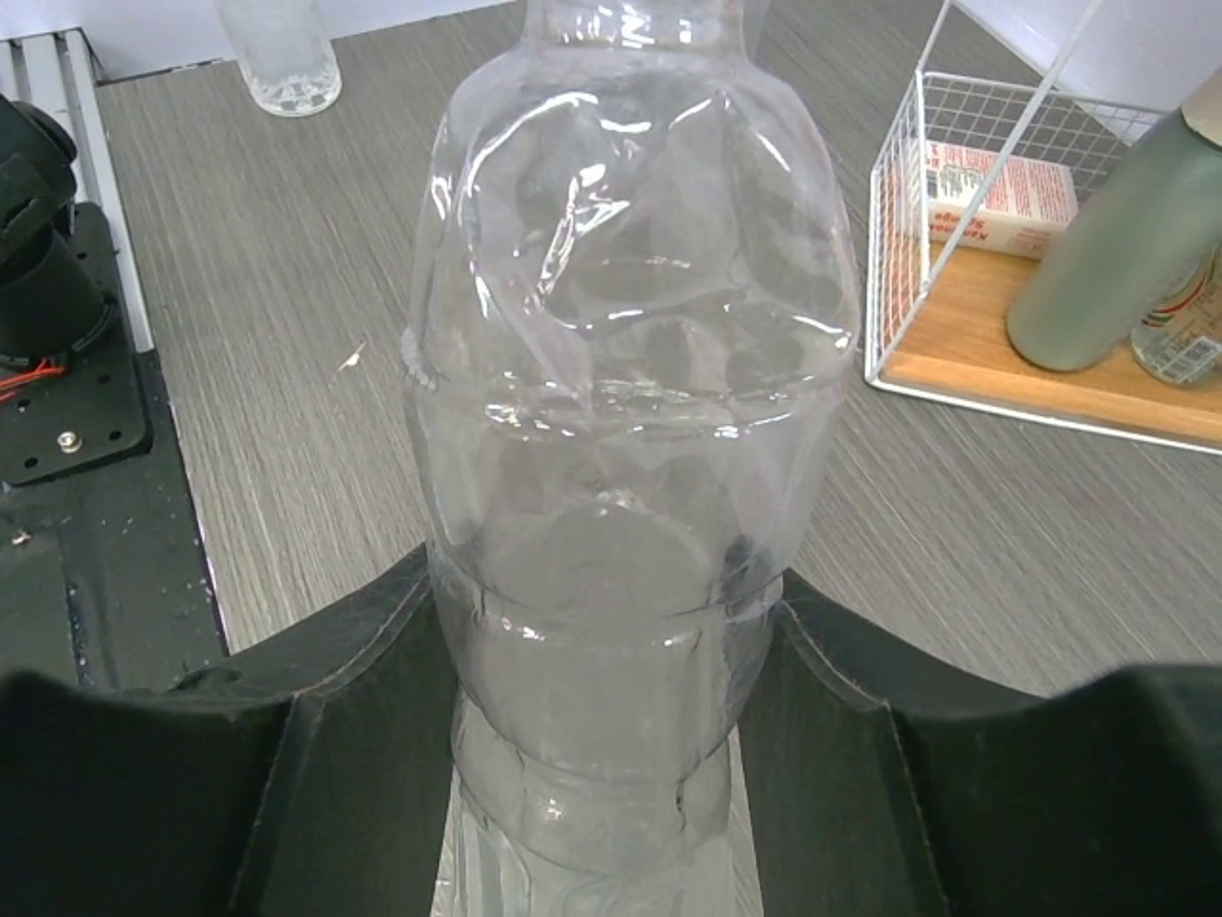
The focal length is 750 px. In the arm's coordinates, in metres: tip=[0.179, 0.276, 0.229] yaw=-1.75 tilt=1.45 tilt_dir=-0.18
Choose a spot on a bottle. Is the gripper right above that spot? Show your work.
Bottle: pixel (1152, 220)
Where the gripper would land: (599, 547)
Offset right in the image: about 0.262 m
Offset up in the image: about 0.221 m
Image right, in the arm's axes = (cos(yaw), sin(yaw)) = (cos(-1.75), sin(-1.75)) = (-0.178, -0.984)
Image up, in the arm's axes = (-sin(yaw), cos(yaw)) = (0.984, -0.178)
Move = offset right * image right + offset up * image up = 0.262 * (-0.178, -0.984) + 0.221 * (0.984, -0.178) = (0.171, -0.297) m
Target = tip + move = (0.179, 0.276) + (0.171, -0.297) = (0.350, -0.021) m
Length of the move = sqrt(0.171^2 + (-0.297)^2) = 0.343 m
Lined up (within 0.02 m)? 0.343 >= 0.02, so no
